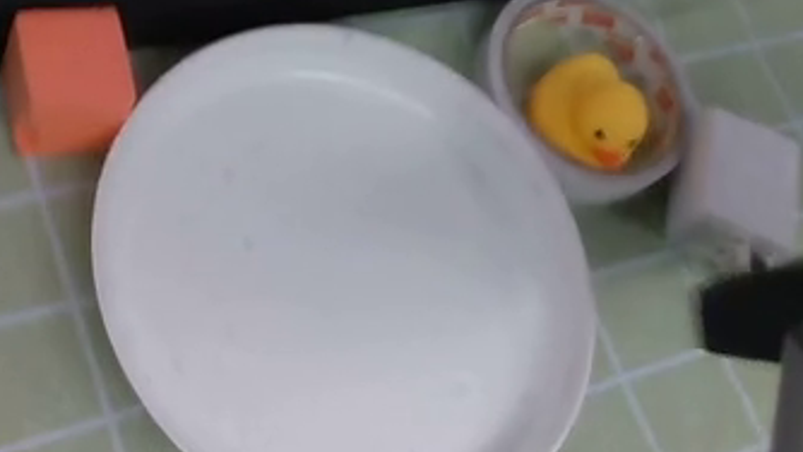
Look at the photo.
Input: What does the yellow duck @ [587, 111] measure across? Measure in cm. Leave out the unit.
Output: 4.8
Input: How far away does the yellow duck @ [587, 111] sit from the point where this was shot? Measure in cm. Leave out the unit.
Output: 58.6
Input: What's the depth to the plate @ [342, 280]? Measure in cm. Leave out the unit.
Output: 54.4
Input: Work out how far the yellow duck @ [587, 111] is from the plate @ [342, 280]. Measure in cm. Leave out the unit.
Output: 12.4
